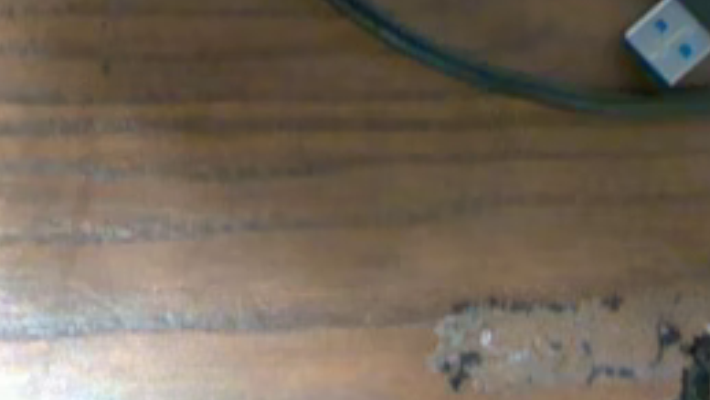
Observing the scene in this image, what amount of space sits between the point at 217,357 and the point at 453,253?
0.046m

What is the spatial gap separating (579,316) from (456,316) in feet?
0.075

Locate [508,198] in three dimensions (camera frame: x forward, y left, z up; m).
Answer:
(0.168, -0.027, 0.001)

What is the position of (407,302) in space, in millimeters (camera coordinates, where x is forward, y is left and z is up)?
(166, -9, -18)

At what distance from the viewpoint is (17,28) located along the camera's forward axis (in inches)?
5.88

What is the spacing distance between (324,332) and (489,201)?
0.038m

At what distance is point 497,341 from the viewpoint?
16.9 centimetres

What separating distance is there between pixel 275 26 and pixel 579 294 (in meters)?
0.074

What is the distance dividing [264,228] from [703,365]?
0.266ft

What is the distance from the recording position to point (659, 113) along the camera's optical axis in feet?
0.557

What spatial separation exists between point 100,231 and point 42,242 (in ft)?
0.034

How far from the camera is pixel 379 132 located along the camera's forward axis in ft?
0.535

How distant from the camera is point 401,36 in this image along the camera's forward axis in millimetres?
160

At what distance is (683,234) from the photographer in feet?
0.574

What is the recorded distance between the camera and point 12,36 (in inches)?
5.87

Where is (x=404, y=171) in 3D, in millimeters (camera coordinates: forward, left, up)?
(164, -8, 5)

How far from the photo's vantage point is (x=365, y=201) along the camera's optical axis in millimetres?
163

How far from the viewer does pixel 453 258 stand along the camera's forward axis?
16.7 cm
